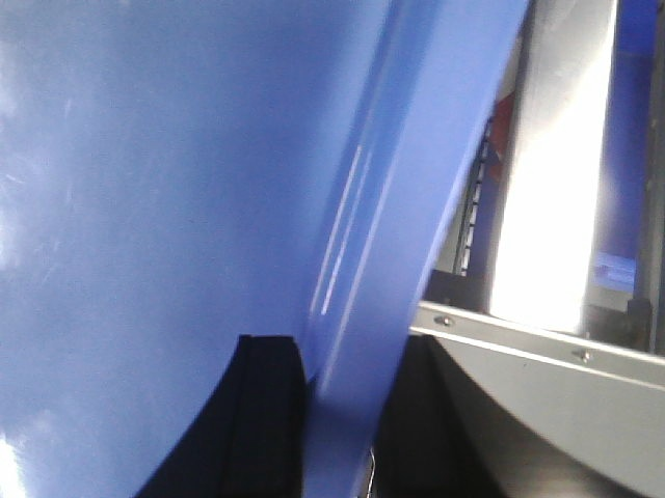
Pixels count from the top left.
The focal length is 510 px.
(1) Can you tell how far the point at <17, 282> is from the camera? Round it. Answer in a sentence.
Solution: In this image, the depth of the point at <17, 282> is roughly 6 in.
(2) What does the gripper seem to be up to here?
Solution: Possibly handling a smooth blue object
(3) what is distance of the point at <496, 49> to the camera
Round it. Answer in a sentence.
Solution: The camera is separated from the point at <496, 49> by 3 in.
(4) is the glossy pale-blue wall at <156, 156> nearer to camera compared to the point at <523, 471>
Answer yes or no.
Solution: No
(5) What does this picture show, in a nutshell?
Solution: It is a close-up of a glossy blue curved surface by dark gripper fingers, with metal framework off to the right.
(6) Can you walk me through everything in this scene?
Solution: A smooth, shiny blue surface fills the left side and curves away along a rounded edge near the middle. Two dark gripper fingers reach in from the bottom, close to that edge. On the right are shiny metal parts and a grey panel with small round fasteners, with some deeper blue behind them.
